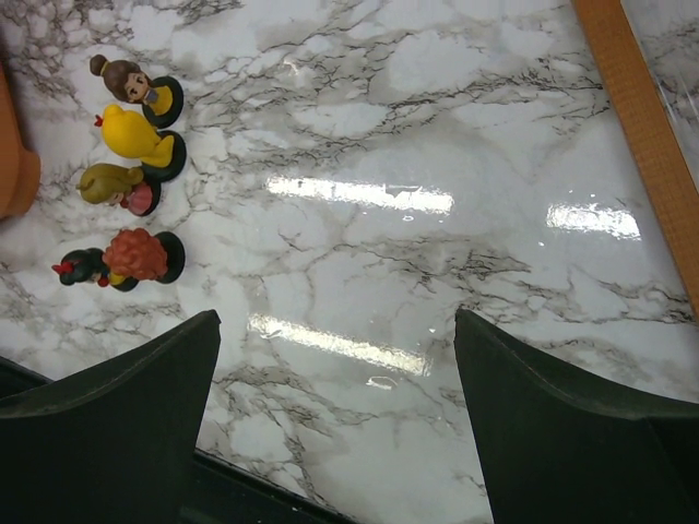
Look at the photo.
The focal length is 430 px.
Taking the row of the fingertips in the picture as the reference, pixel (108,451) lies below it.
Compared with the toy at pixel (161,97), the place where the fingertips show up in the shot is lower.
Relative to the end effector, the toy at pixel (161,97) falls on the left.
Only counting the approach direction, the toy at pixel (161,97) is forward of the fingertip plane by 265 mm.
